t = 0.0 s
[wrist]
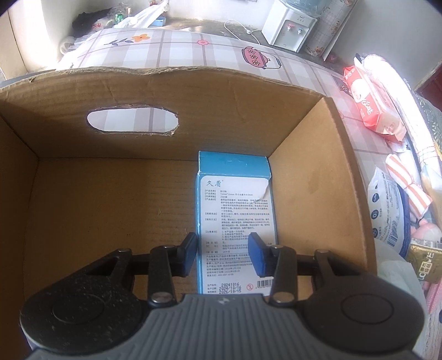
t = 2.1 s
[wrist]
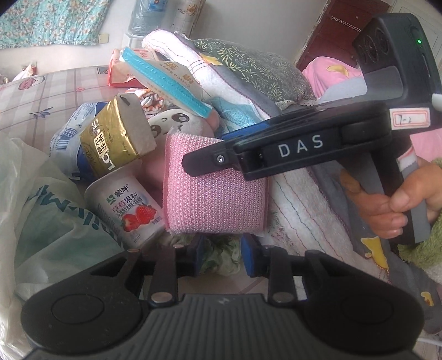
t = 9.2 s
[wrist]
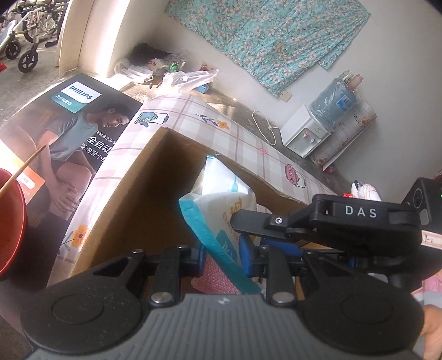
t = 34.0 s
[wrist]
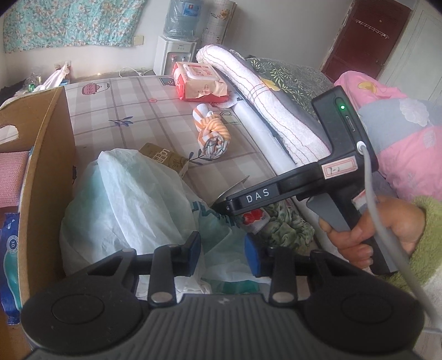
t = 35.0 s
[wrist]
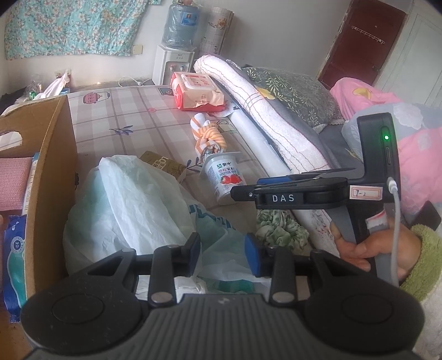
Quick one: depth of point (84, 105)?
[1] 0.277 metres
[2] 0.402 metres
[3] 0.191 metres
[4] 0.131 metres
2
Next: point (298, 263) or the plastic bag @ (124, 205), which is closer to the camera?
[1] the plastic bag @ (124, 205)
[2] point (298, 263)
2
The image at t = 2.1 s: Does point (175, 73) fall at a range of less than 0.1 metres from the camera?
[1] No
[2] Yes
1
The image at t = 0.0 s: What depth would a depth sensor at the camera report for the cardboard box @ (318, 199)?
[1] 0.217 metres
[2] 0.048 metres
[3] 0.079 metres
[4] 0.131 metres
4
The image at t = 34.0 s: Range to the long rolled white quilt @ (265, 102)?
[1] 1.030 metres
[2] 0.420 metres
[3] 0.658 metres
2
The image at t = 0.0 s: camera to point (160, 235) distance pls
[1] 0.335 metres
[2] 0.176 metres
2
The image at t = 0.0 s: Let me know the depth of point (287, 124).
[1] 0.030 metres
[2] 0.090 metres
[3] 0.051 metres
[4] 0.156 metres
4
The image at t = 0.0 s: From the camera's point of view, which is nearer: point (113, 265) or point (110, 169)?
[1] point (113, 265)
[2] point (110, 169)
1
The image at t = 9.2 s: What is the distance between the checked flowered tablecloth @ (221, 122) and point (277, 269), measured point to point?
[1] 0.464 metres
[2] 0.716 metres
1
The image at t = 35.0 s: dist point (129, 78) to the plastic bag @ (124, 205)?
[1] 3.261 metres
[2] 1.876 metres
2
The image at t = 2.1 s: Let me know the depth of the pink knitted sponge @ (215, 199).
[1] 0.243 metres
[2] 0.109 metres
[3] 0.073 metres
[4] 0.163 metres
4
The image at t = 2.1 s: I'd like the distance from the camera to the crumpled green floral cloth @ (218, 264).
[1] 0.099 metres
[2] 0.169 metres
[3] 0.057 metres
2
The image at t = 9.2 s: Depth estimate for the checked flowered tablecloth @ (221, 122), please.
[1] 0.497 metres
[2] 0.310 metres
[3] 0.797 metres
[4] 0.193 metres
1
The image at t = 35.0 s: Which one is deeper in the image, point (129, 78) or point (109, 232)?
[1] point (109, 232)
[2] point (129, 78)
2
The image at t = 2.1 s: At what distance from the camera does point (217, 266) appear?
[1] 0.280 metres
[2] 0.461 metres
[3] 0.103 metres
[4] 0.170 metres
4
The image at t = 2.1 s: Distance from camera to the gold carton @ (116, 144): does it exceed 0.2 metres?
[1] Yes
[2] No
2
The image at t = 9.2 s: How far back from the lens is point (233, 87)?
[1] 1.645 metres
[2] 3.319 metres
1
